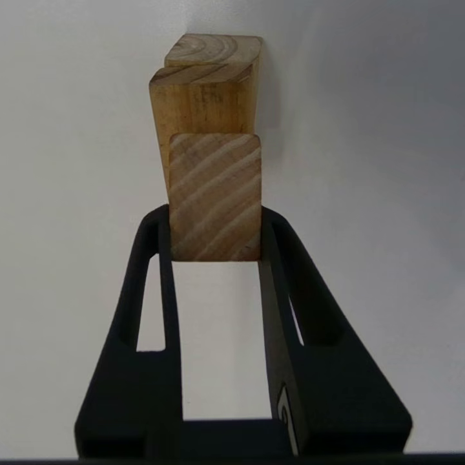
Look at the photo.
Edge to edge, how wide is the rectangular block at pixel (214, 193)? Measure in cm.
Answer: ~2.3 centimeters
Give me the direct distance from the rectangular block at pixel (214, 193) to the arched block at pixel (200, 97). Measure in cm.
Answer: ~3.3 centimeters
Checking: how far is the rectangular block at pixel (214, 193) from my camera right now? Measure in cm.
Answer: ~10.3 centimeters
